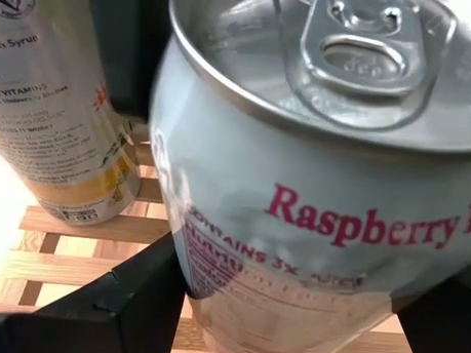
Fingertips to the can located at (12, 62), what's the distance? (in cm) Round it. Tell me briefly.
The distance separating the can located at (12, 62) from the fingertips is 10 centimeters.
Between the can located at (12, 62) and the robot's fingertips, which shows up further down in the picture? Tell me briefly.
The robot's fingertips are further down in the picture.
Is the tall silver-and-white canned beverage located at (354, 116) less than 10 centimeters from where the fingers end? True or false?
true
